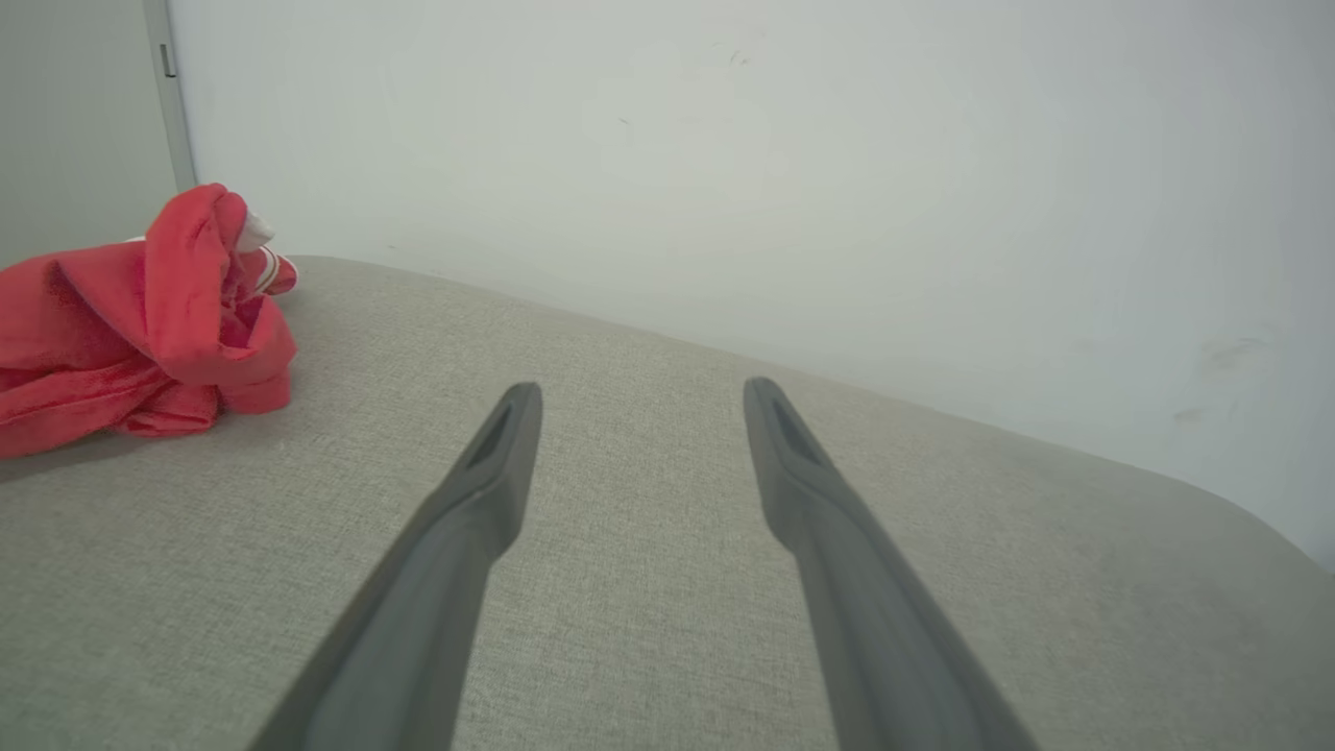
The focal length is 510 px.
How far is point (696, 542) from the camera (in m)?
0.275
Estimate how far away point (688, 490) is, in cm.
30.7
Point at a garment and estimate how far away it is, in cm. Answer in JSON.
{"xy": [146, 322], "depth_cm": 21.3}
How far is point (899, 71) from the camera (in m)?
0.522
